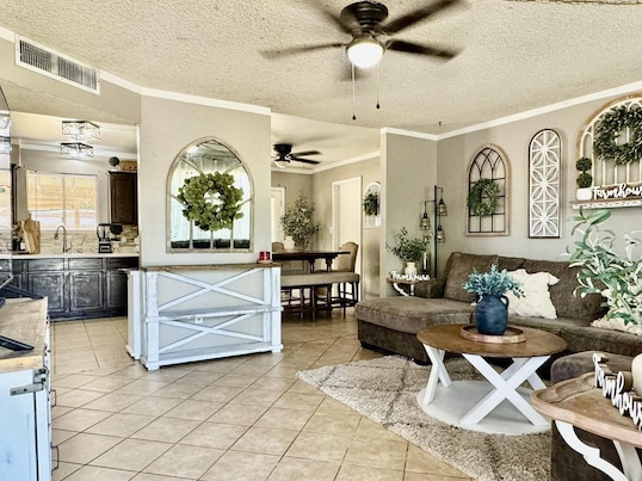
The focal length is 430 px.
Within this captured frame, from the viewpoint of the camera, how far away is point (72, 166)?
22.7 feet

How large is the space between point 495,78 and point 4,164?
3.59m

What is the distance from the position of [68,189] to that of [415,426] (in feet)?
21.5

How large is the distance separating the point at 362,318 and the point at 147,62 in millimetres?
2997

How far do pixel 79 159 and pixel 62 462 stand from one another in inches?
229

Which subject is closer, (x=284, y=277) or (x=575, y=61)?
(x=575, y=61)

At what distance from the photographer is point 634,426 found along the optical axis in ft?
3.93

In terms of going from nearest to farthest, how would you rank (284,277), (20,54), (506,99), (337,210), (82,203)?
(20,54) → (506,99) → (284,277) → (82,203) → (337,210)

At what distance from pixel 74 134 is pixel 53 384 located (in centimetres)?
276

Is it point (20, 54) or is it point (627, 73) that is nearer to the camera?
point (20, 54)

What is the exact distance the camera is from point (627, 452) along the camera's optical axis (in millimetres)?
1430

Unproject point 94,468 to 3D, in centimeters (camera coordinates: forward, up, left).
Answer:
(220, -117, 115)

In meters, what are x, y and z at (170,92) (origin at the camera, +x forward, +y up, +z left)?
(4.14, 1.39, 1.42)

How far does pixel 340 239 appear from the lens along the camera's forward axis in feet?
27.5

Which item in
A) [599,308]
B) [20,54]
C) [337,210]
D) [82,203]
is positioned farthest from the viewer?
[337,210]

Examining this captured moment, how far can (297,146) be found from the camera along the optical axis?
6982mm

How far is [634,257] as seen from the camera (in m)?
3.88

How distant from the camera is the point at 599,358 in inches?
66.6

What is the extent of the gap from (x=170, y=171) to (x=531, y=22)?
3228 millimetres

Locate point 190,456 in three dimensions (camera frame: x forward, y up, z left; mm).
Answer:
(2309, -1164, 702)

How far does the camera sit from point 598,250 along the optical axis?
142 cm

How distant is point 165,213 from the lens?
4197 millimetres

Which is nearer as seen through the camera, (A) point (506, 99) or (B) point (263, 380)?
(B) point (263, 380)
